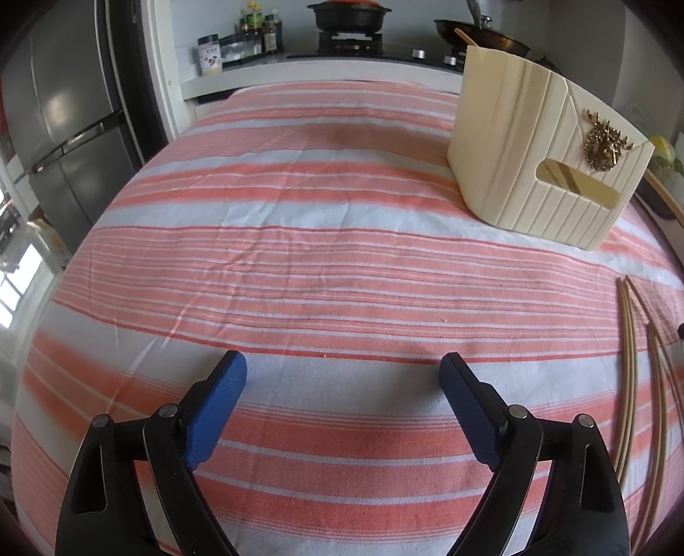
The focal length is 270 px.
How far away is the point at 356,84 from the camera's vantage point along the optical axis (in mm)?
437

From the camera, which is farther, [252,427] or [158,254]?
[158,254]

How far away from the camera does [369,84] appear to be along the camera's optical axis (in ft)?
1.45

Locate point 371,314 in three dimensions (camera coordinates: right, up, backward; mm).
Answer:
(14, -18, -129)

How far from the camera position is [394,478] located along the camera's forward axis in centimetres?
8.2

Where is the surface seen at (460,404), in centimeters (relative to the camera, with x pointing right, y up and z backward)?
(4.3, -4.6, -8.4)

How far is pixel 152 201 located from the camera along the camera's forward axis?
0.19 m

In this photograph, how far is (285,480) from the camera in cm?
8.2

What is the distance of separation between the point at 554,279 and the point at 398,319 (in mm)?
123

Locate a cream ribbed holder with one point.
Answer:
[544,157]

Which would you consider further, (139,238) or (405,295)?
(139,238)

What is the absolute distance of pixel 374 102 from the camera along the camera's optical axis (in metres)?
0.35

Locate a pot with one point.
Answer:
(348, 15)

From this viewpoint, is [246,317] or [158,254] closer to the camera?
[246,317]

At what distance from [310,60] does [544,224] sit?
1.803 ft

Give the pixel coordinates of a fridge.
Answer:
(61, 127)

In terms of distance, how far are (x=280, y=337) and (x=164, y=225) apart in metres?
0.14

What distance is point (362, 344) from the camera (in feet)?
0.39

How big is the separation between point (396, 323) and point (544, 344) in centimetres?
9.0

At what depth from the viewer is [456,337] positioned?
0.12 meters
